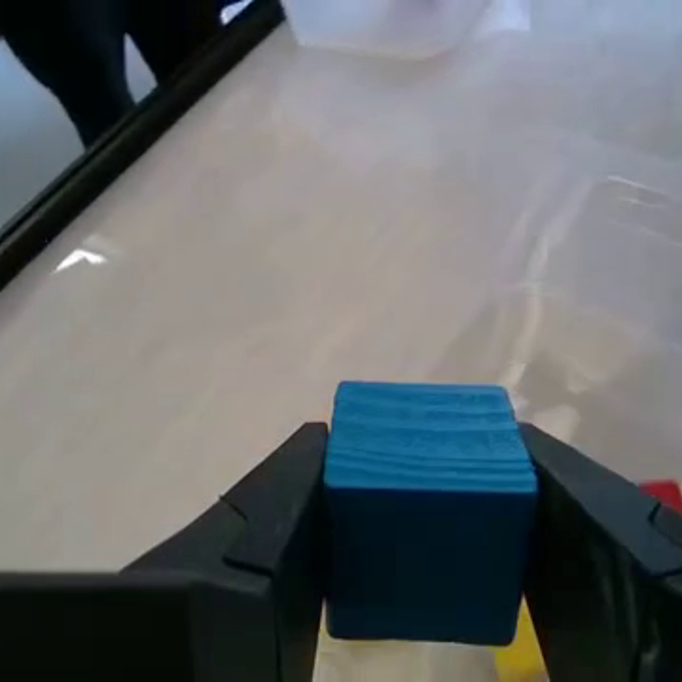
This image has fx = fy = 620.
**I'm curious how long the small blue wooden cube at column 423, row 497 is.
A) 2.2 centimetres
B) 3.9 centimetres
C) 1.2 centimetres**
B

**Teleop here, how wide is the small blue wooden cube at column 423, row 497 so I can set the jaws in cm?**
2.8 centimetres

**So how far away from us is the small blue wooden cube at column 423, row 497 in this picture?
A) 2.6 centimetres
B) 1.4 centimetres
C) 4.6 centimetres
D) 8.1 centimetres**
D

